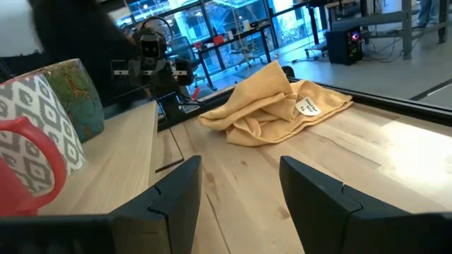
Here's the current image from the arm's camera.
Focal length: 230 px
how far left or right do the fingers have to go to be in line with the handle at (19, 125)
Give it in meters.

0.134 left

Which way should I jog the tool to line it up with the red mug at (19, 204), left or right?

left

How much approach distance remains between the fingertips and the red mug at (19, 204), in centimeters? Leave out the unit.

2.1

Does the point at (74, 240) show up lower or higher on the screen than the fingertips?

lower

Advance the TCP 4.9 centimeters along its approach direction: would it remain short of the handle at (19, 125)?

no

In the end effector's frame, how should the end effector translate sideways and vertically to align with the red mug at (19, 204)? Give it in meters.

0.140 left; 0.041 down

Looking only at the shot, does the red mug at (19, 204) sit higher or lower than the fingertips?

lower

